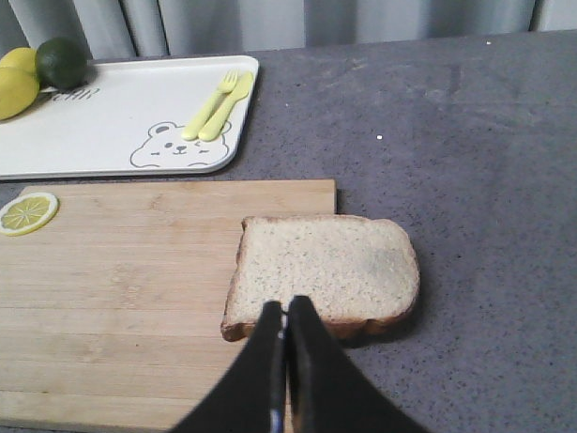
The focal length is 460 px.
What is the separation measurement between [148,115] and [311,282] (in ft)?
1.220

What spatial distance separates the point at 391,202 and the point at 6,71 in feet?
1.703

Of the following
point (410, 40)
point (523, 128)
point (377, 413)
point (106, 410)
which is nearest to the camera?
point (377, 413)

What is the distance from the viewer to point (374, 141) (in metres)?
0.510

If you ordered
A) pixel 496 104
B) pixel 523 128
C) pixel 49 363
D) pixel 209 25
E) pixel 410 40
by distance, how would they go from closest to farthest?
1. pixel 49 363
2. pixel 523 128
3. pixel 496 104
4. pixel 410 40
5. pixel 209 25

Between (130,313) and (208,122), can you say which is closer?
(130,313)

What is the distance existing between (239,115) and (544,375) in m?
0.415

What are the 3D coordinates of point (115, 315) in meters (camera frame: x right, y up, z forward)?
(-0.131, -0.075, 0.353)

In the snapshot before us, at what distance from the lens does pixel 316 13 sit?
2.273 feet

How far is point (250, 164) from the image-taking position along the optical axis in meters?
0.503

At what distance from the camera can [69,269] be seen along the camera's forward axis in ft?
1.287

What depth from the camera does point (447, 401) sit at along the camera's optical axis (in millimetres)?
299

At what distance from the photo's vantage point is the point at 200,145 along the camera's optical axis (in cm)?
53.3

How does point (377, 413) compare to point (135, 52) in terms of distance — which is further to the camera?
point (135, 52)

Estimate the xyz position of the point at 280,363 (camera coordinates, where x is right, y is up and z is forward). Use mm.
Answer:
(-2, -27, 84)

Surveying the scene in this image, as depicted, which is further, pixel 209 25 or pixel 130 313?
pixel 209 25

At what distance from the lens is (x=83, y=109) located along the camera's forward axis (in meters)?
0.622

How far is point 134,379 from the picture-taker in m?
0.313

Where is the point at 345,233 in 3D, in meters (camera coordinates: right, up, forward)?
(0.045, -0.013, 0.368)

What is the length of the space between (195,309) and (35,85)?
18.09 inches

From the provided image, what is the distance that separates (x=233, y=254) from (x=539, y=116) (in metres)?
0.369

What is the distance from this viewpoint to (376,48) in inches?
26.71
